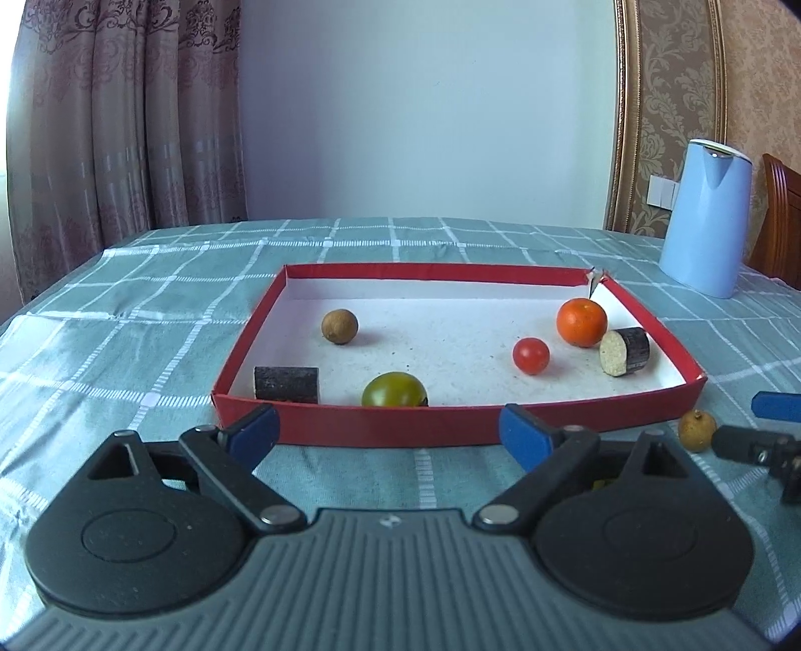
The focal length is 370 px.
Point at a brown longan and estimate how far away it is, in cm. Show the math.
Location: (340, 327)
Edge pixels: (321, 327), (358, 327)
Apparent size = 358 − 321 = 37 px
Real size ≈ 2.7 cm
Depth = focal length × real size ÷ apparent size = 370 × 2.7 ÷ 37 = 27.0 cm
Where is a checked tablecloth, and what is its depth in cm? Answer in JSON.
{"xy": [125, 311], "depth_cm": 31.4}
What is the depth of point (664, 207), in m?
0.85
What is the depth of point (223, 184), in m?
1.17
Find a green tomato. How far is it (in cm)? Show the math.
Location: (393, 389)
Edge pixels: (364, 389), (425, 389)
Apparent size = 425 − 364 = 61 px
Real size ≈ 3.2 cm
Depth = focal length × real size ÷ apparent size = 370 × 3.2 ÷ 61 = 19.4 cm
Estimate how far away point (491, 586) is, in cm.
4.3
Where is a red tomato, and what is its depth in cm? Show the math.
Location: (531, 356)
Edge pixels: (531, 337), (531, 375)
Apparent size = 375 − 337 = 38 px
Real size ≈ 2.6 cm
Depth = focal length × real size ÷ apparent size = 370 × 2.6 ÷ 38 = 25.3 cm
